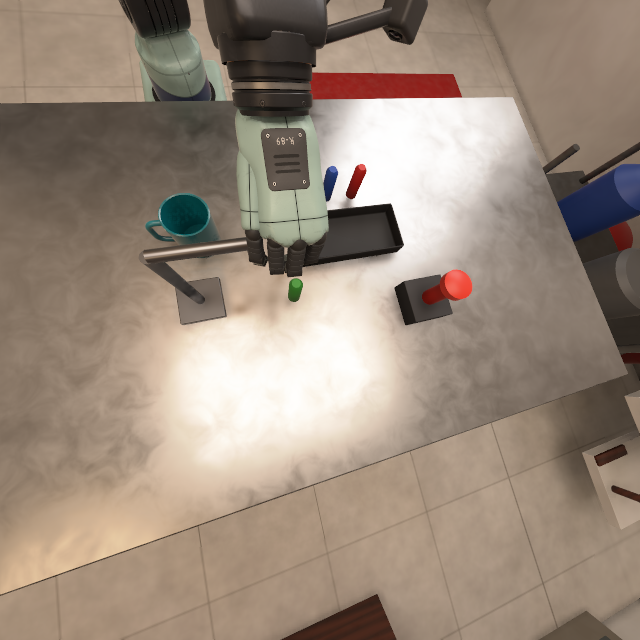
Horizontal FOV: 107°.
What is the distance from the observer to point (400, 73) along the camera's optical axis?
1890mm

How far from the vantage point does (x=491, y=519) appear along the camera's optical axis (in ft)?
4.526

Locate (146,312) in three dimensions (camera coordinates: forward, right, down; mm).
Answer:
(491, -361, -16)

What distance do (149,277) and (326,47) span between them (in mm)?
2454

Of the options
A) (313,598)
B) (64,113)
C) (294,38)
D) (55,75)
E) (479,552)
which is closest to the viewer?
(294,38)

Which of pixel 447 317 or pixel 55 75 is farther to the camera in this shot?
pixel 55 75

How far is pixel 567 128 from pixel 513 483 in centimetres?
263.8

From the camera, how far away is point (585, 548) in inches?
56.77

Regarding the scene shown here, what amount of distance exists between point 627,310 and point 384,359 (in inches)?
50.44

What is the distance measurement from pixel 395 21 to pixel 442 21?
10.867 feet

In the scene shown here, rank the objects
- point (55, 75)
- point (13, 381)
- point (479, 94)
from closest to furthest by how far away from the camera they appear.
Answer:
point (13, 381) < point (55, 75) < point (479, 94)

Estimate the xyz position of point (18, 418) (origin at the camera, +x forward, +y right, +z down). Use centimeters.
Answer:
(42.5, -54.2, 17.7)

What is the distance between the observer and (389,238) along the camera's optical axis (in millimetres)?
617

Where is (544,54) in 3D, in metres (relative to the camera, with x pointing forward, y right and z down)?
(1.889, 1.796, -2.123)

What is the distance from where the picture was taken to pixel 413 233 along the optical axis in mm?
637

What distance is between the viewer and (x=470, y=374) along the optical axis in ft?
1.931

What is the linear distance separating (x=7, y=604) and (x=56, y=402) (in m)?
1.422

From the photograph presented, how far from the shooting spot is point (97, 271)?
49.0cm

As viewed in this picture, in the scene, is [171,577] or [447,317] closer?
[447,317]

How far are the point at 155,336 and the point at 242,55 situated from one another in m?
0.490

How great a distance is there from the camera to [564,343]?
25.72 inches

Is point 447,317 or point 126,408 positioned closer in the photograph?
point 126,408

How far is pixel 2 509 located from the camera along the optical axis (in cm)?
39.9
